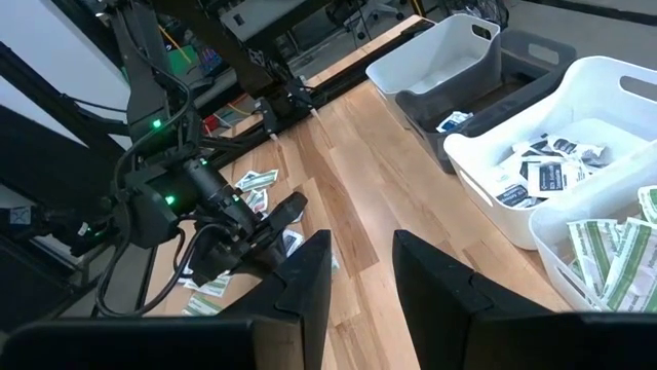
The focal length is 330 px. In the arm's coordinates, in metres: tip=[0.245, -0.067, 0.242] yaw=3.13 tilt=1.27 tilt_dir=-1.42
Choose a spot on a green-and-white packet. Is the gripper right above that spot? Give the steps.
Green-and-white packet: at (630, 294)
Going straight down, the gripper lands: below the image
Offset right in the image ~ 0.125 m
Offset up in the image ~ 0.064 m
Image right, in the arm's axes = (cos(yaw), sin(yaw)) = (cos(3.13), sin(3.13)) = (-1.000, 0.012)
Image up, in the arm's axes = (-sin(yaw), cos(yaw)) = (-0.012, -1.000)
Move = offset right * image right + offset up * image up = 0.125 * (-1.000, 0.012) + 0.064 * (-0.012, -1.000) = (-0.126, -0.062) m
New position = tip + move = (0.245, -0.067) + (-0.126, -0.062) = (0.119, -0.129) m
Length of the move = sqrt((-0.126)**2 + (-0.062)**2) = 0.140 m
Lined up (within 0.02 m)? 0.140 >= 0.02, so no
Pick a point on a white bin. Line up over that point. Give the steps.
White bin: at (591, 112)
Going straight down, the gripper lands: below the image
Offset right in the image ~ 0.215 m
Offset up in the image ~ 0.282 m
Image right, in the arm's axes = (cos(yaw), sin(yaw)) = (cos(3.13), sin(3.13)) = (-1.000, 0.012)
Image up, in the arm's axes = (-sin(yaw), cos(yaw)) = (-0.012, -1.000)
Move = offset right * image right + offset up * image up = 0.215 * (-1.000, 0.012) + 0.282 * (-0.012, -1.000) = (-0.218, -0.279) m
New position = tip + move = (0.245, -0.067) + (-0.218, -0.279) = (0.027, -0.346) m
Length of the move = sqrt((-0.218)**2 + (-0.279)**2) = 0.354 m
Lined up before the move (within 0.02 m)? 0.354 >= 0.02, so no
